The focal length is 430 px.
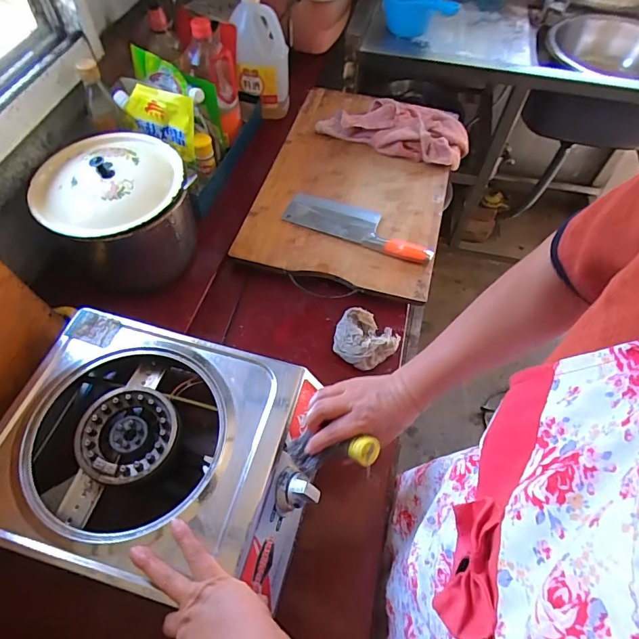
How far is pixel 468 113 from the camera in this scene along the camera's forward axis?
59.92 inches

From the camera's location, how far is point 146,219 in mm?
605

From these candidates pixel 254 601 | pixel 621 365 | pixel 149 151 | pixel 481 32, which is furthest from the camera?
pixel 481 32

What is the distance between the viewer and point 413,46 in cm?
103.6

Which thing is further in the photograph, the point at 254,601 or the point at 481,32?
the point at 481,32

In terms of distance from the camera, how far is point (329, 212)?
804 mm

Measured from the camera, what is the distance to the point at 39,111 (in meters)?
0.626

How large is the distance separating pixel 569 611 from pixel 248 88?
100.6 centimetres

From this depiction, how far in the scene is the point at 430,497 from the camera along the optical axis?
50.5cm

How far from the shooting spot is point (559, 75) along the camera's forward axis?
0.966m

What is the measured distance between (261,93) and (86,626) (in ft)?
3.217

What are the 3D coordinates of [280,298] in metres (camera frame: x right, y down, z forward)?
(-0.069, -0.036, 0.752)

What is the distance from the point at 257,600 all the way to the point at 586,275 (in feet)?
1.281

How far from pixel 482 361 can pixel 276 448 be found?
0.259 metres

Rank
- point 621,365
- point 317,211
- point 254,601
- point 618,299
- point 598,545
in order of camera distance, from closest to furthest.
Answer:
point 598,545 < point 621,365 < point 618,299 < point 254,601 < point 317,211

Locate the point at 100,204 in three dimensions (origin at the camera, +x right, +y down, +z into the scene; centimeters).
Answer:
(-31.5, -16.6, 61.4)

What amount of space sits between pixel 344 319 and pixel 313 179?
32.3cm

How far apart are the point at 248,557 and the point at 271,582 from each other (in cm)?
5.4

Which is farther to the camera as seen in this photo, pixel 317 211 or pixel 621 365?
pixel 317 211

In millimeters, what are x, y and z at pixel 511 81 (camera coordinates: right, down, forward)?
(453, -562, 1008)

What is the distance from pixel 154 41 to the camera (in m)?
0.785

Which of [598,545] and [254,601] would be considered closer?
[598,545]

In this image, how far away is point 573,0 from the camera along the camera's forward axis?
1097 millimetres
